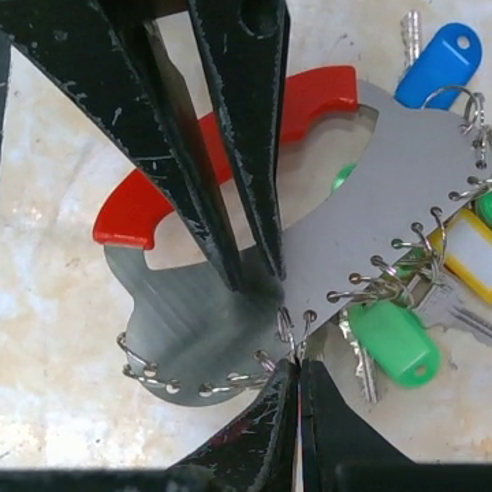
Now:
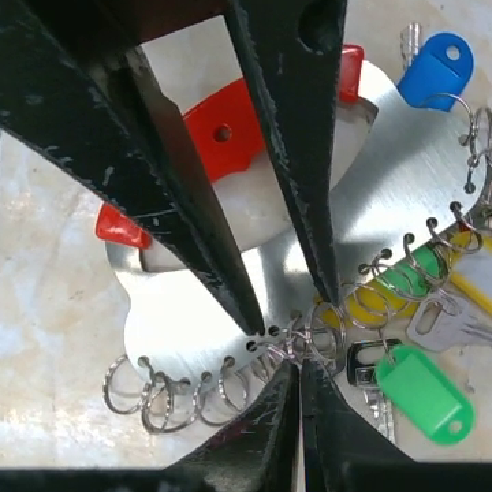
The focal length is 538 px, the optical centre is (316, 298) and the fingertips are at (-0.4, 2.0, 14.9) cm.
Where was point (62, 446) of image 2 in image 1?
[52, 411]
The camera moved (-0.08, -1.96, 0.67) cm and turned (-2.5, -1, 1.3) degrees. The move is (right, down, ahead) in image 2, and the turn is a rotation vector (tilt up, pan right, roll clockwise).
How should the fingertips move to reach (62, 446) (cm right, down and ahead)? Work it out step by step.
In image 1: (52, 411)
Lens distortion: small
Without the rotation = (52, 411) rotated by (2.5, 1, -1.3) degrees = (68, 392)
Disparity in y = 392 - 446 = -54 px
Pixels from centre = 392 - 298 = 94 px
Depth = (focal length · move down - pixels from centre · move ahead) / disparity = (538 · (-1.96) - 94 · 0.67) / (-54) = (-1054.48 - 62.98) / (-54) = -1117.46 / (-54) = 20.7 cm
Right of the camera ≈ -9.9 cm
Down from the camera ≈ 5.7 cm
From the fingertips = (right, down, depth) - fingertips = (-9.9, 5.7, 20.7) - (-0.4, 2.0, 14.9) = (-9.5, 3.7, 5.8) cm
If I closed now, would that point be between the fingertips? no
